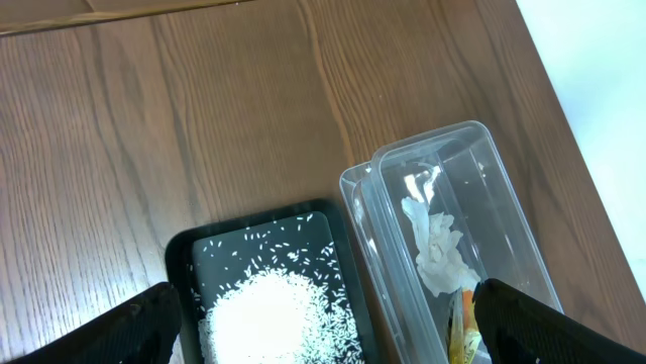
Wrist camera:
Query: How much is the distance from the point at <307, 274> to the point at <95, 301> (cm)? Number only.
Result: 22.7
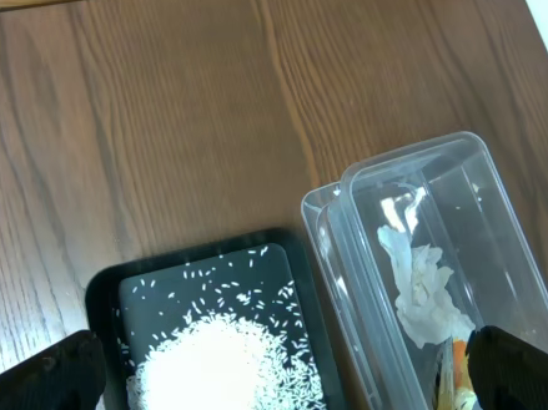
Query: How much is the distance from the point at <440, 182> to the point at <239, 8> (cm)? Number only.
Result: 28.9
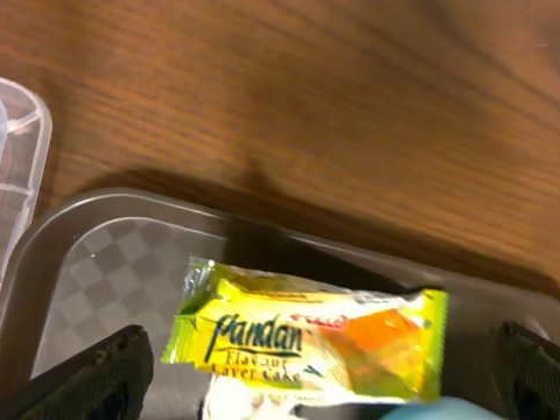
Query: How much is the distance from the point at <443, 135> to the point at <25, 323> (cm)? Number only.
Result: 23.0
